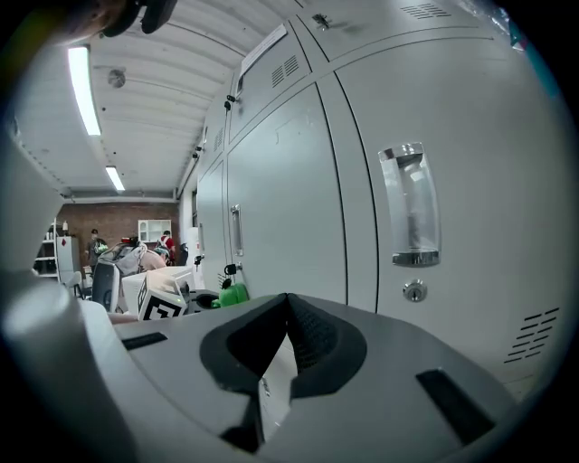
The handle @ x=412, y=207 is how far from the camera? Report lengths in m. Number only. 0.094
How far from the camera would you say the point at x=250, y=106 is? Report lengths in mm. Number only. 252
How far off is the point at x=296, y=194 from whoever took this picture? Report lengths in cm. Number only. 17.7
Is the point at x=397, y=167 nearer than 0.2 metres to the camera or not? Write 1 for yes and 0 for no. 1
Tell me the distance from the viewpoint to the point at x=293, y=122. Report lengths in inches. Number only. 6.8
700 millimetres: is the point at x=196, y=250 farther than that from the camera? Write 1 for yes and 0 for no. 1
